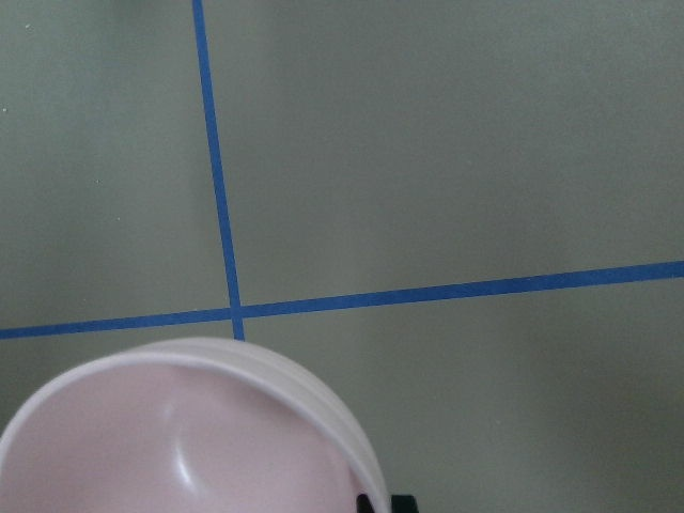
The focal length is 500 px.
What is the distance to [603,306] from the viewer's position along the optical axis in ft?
1.04

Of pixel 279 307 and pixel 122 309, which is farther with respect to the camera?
pixel 122 309

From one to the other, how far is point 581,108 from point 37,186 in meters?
0.48

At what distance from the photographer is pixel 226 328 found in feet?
1.35

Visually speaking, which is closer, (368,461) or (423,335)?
(368,461)

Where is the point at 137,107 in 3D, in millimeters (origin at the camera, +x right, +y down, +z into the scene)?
(-181, -132, 440)

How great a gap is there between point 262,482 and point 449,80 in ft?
0.93

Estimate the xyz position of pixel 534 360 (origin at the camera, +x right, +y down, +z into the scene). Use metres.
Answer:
(0.130, 0.070, 0.331)

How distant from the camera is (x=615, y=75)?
1.030 ft

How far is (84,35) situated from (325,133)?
264mm

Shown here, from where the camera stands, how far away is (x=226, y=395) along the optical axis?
19.4cm

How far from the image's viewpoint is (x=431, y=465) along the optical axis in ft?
1.17

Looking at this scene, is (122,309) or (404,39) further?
(122,309)

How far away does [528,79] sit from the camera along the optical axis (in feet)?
1.09

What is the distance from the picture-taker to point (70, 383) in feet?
0.54

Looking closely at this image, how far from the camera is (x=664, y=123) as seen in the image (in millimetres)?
305

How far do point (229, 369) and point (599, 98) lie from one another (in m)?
0.29

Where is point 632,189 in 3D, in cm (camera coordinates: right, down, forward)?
(18.4, -4.2, 31.1)

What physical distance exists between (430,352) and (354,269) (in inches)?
3.21

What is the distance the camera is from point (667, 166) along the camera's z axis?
1.000ft

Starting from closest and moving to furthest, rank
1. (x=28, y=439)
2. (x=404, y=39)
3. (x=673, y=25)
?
1. (x=28, y=439)
2. (x=673, y=25)
3. (x=404, y=39)

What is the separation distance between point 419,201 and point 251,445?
0.22 meters

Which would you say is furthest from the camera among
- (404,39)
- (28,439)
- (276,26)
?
(276,26)
